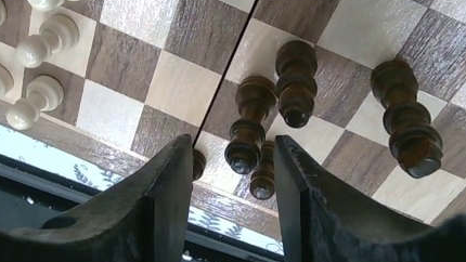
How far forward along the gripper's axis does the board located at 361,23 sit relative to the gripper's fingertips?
42 millimeters
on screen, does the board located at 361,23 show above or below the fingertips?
Above
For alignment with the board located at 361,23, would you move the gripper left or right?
Right
